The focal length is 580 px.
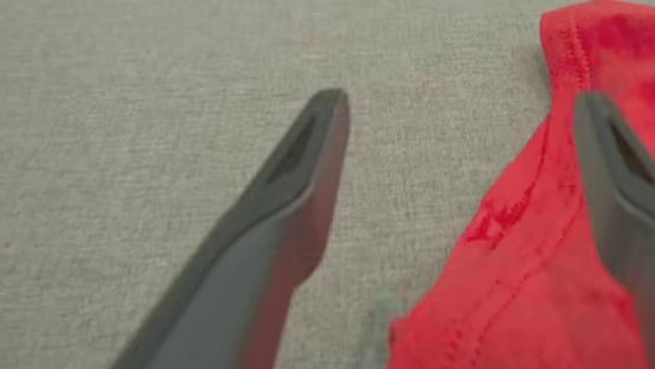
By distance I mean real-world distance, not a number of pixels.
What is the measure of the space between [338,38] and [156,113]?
7.8 cm

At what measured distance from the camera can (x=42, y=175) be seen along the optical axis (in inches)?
8.46

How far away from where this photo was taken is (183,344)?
0.228ft

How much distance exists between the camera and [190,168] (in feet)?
0.689

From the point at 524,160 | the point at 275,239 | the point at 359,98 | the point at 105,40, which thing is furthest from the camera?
the point at 105,40

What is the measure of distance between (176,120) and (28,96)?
0.062 meters

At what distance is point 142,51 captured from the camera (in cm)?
25.2

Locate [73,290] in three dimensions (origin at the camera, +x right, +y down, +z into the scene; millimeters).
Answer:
(-71, 29, 188)

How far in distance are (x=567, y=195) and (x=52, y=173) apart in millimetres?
171

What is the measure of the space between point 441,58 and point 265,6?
9.0 centimetres

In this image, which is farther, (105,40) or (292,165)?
(105,40)

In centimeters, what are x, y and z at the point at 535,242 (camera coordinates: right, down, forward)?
(6.0, 1.7, 16.4)

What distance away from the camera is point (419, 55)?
236 millimetres

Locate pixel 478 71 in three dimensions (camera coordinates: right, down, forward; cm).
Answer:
(6.1, -4.6, 22.7)

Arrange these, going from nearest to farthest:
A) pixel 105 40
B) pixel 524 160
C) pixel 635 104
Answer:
pixel 635 104, pixel 524 160, pixel 105 40

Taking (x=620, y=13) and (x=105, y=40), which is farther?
(x=105, y=40)

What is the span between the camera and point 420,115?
214mm

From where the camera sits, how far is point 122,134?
22.3 cm

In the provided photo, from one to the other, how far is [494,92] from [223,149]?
0.104m

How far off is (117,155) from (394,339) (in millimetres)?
119

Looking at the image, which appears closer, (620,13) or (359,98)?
(620,13)

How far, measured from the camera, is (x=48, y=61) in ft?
0.835

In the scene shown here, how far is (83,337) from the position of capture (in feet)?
0.589
